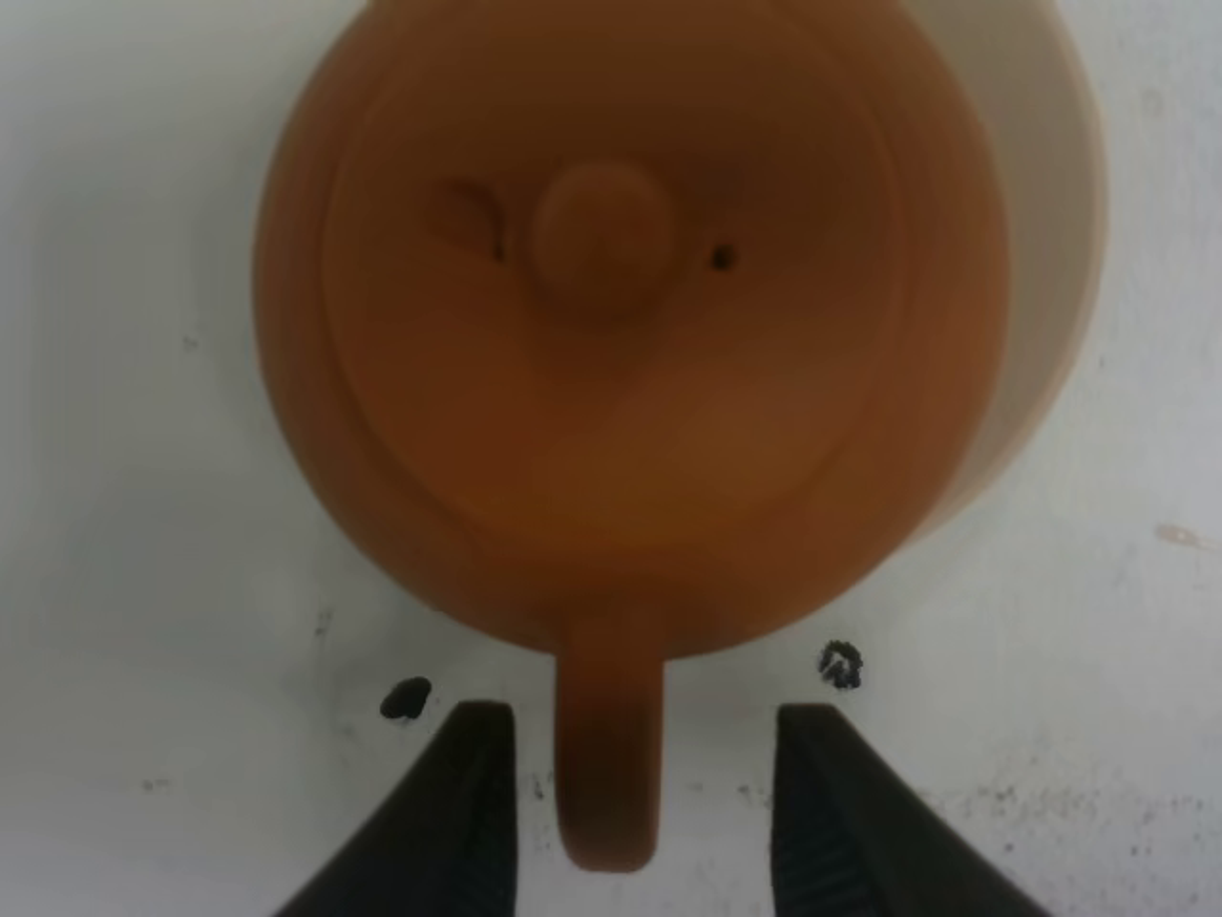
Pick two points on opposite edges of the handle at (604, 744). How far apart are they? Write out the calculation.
Real size ≈ 1.2 cm
Endpoints: (556, 744), (659, 744)
Size in pixels = 659 - 556 = 103 px
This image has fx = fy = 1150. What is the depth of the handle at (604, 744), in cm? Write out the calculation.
Depth = focal length * real size / size in pixels = 1150 * 1.2 / 103 = 13.4 cm
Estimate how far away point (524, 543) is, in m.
0.119
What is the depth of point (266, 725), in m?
0.195
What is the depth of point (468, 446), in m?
0.118
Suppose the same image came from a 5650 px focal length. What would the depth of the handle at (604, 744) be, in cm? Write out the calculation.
Depth = focal length * real size / size in pixels = 5650 * 1.2 / 103 = 65.8 cm
